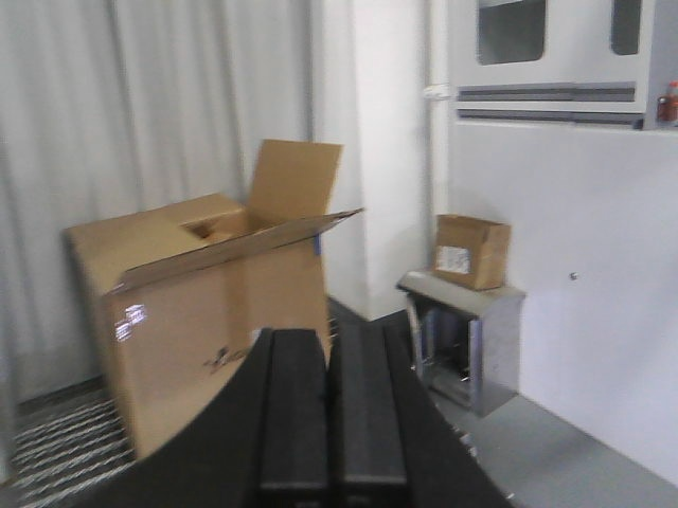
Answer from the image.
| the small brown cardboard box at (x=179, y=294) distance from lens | 1084 millimeters |
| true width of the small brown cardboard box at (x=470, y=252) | 210 millimeters |
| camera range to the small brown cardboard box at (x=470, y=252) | 1575 millimeters |
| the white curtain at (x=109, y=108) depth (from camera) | 1535 millimeters |
